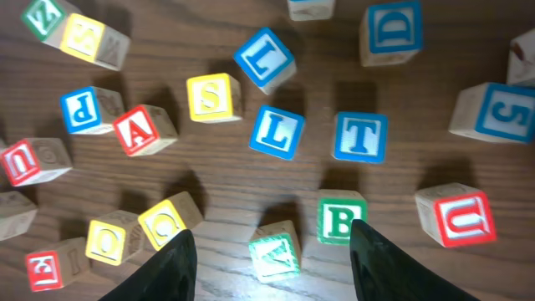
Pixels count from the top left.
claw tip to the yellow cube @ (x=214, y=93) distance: 121mm
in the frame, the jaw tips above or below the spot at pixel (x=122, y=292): above
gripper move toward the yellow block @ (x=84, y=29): 134mm to the left, 69mm up, 145mm forward
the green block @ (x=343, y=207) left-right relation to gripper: right
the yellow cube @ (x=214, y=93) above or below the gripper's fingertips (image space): above
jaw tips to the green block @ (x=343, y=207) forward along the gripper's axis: 70mm
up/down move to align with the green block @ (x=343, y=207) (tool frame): 35mm down
